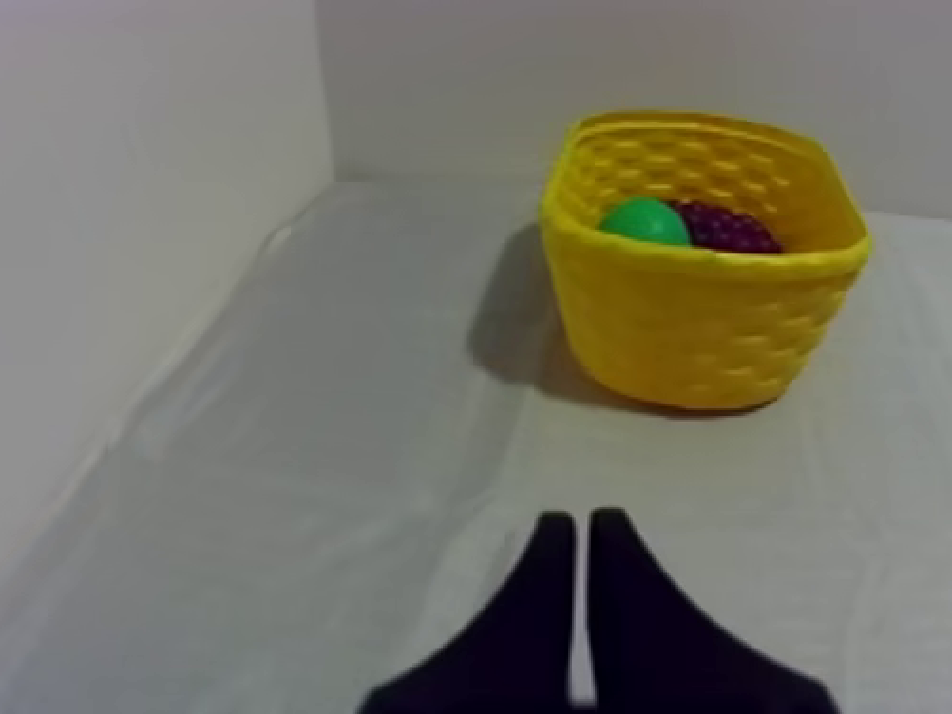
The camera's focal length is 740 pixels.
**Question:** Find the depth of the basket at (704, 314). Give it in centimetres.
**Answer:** Maybe 38.0 centimetres.

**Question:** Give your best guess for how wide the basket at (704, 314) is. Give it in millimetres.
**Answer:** Approximately 176 millimetres.

